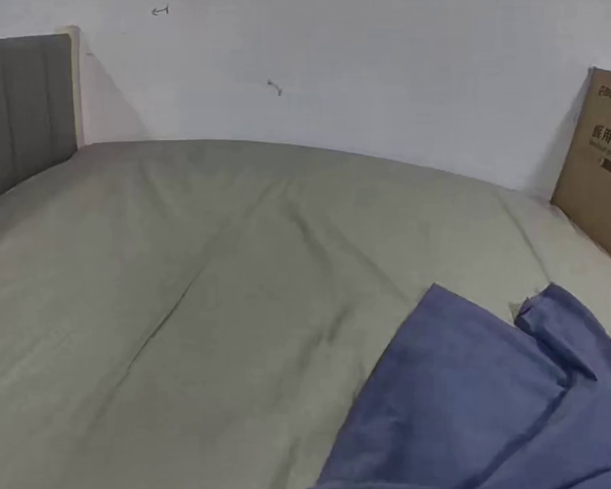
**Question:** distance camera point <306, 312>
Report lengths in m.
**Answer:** Point <306, 312> sits about 0.377 m away.

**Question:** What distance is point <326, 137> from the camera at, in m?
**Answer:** Close to 1.103 m.

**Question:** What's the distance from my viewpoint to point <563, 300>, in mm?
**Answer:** It's 443 mm away.

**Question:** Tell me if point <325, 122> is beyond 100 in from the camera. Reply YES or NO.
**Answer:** NO

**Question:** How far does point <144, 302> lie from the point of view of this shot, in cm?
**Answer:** Estimated at 36.6 cm.

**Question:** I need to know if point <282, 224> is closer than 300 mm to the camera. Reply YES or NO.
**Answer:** NO

